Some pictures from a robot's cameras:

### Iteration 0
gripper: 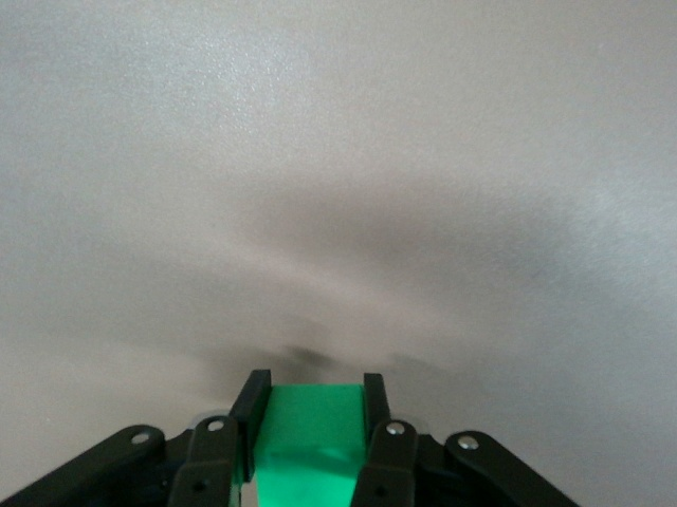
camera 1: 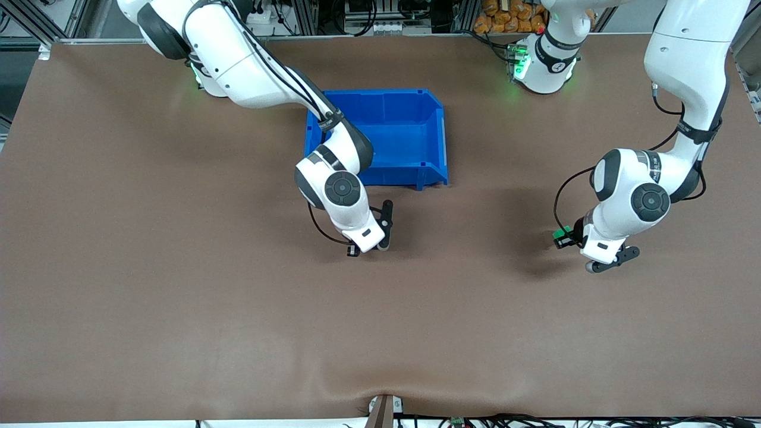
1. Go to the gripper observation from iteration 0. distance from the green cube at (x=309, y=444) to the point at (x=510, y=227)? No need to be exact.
112 mm

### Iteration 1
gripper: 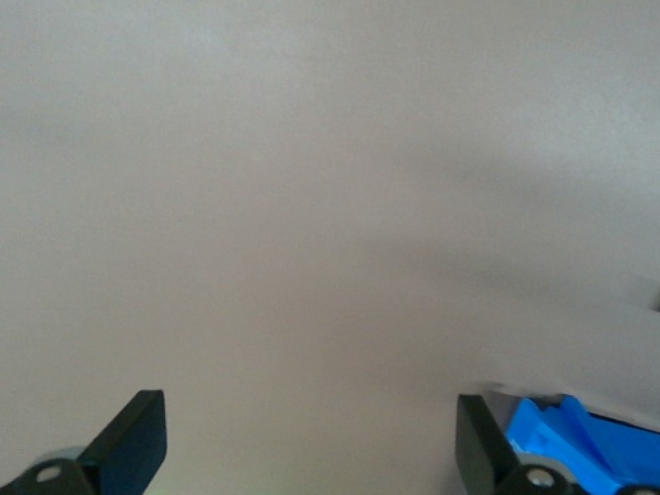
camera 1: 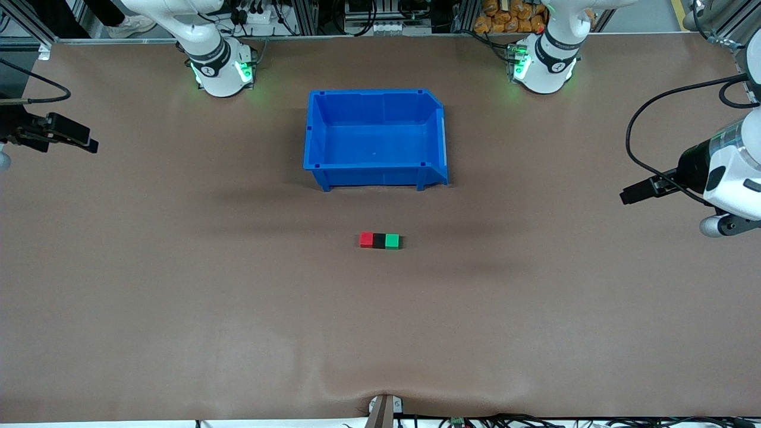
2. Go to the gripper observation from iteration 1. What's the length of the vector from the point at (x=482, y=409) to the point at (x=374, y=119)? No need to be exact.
415 mm
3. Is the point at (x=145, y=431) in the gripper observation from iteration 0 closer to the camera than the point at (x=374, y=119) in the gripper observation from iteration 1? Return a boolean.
True
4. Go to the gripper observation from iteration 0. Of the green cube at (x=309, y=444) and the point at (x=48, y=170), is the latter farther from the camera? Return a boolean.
True
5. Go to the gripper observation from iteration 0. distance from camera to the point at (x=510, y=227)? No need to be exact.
166 mm
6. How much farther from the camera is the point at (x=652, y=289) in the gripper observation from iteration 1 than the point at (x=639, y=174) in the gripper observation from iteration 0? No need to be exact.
396 mm
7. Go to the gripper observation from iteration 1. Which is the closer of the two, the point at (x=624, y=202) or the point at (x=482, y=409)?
The point at (x=482, y=409)
